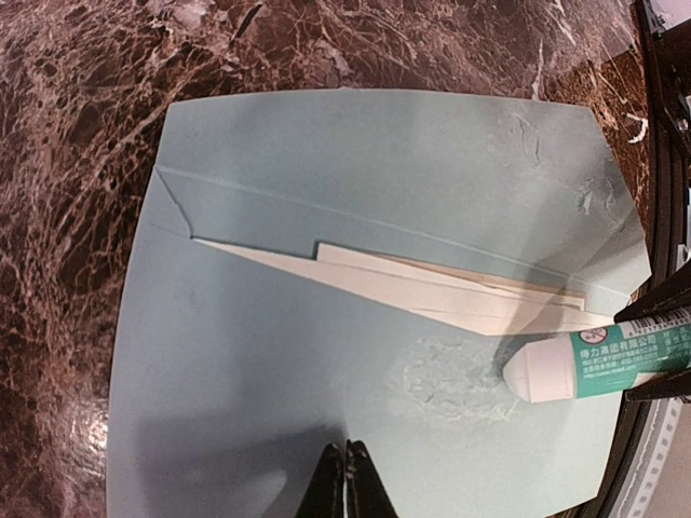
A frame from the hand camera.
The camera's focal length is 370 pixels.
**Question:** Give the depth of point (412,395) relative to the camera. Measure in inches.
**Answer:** 4.1

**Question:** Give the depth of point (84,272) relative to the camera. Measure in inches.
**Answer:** 3.1

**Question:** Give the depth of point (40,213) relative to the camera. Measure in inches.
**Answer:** 3.0

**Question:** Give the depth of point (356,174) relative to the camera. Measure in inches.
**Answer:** 3.9

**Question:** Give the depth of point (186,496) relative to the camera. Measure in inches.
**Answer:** 3.2

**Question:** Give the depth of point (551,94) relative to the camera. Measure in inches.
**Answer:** 5.7

